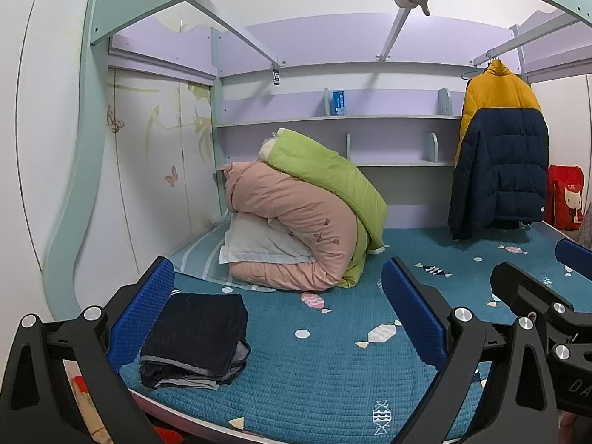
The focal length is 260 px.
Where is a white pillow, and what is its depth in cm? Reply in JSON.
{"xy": [257, 243], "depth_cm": 91.1}
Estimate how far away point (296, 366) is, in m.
0.54
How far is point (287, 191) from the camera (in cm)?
89.1
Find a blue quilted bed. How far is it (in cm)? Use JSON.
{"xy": [319, 370], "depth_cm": 51.8}
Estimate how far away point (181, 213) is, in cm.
113.5
